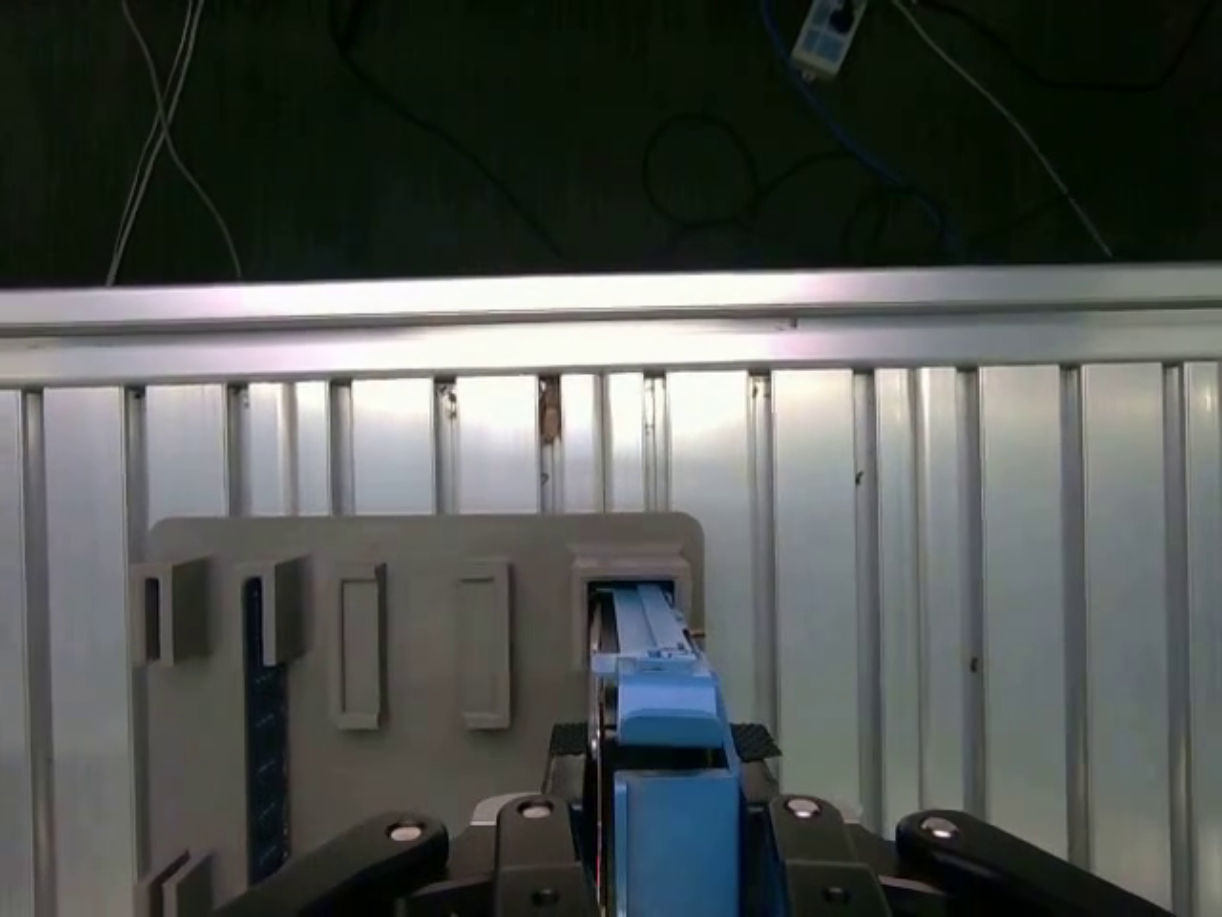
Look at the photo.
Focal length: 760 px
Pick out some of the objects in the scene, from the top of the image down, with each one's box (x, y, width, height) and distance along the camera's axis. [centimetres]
black cable: [918, 0, 298, 94]; 111.7 cm
white power strip: [790, 0, 79, 78]; 110.1 cm
white cable: [105, 0, 101, 287]; 113.3 cm
blue cable: [758, 0, 202, 254]; 111.8 cm
black cable: [328, 0, 243, 262]; 112.7 cm
black cable: [640, 111, 120, 116]; 112.5 cm
black cable: [966, 193, 101, 61]; 112.3 cm
dark blue strip: [242, 579, 48, 306]; 26.7 cm

